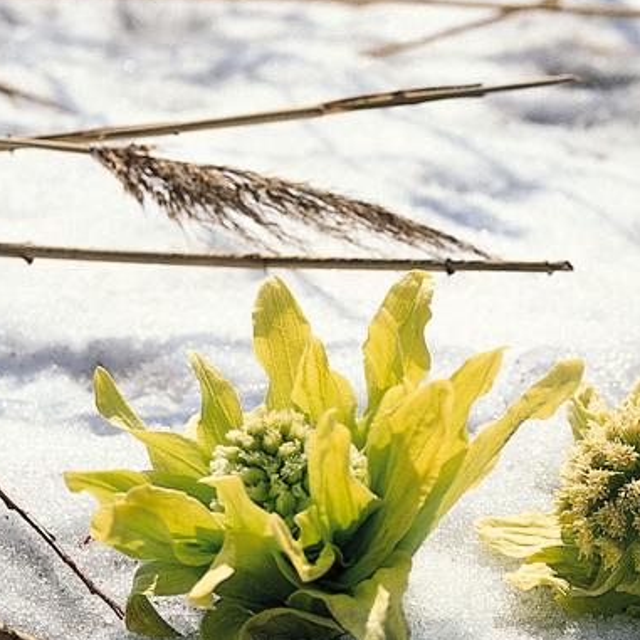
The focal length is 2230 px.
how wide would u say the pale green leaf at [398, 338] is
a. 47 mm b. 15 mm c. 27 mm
b. 15 mm

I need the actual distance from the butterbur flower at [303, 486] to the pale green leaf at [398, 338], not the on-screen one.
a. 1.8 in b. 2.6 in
a. 1.8 in

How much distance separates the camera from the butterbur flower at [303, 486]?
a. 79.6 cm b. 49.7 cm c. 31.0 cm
b. 49.7 cm

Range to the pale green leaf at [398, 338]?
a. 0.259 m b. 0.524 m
b. 0.524 m

